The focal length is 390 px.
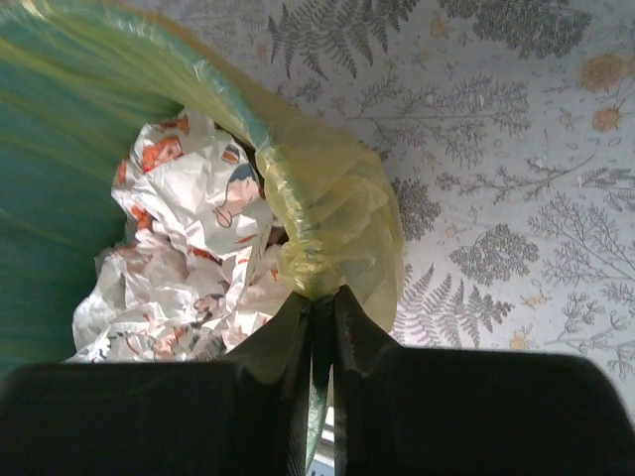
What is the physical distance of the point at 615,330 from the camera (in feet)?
1.073

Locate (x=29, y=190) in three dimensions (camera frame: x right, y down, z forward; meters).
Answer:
(-0.185, -0.034, 0.243)

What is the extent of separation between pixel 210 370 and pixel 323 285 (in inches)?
3.77

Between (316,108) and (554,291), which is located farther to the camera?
(316,108)

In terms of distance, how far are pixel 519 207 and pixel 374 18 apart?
0.751ft

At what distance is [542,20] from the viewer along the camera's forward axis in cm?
32.7

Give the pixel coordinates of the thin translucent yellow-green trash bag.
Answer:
[343, 204]

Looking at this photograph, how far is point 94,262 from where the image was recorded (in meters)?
0.294

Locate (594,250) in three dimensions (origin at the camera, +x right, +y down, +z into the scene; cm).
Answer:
(23.8, 0.6, 32.8)

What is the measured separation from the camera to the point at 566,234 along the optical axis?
0.335 m

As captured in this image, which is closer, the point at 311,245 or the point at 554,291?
the point at 311,245

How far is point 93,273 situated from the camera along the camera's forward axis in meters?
0.296

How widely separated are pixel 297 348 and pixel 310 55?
38.2 cm

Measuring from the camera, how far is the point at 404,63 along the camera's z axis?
1.212 ft

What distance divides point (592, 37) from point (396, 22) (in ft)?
0.547

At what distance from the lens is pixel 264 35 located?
1.364 feet

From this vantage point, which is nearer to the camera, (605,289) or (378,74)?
(605,289)

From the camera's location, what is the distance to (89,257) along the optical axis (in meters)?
0.291
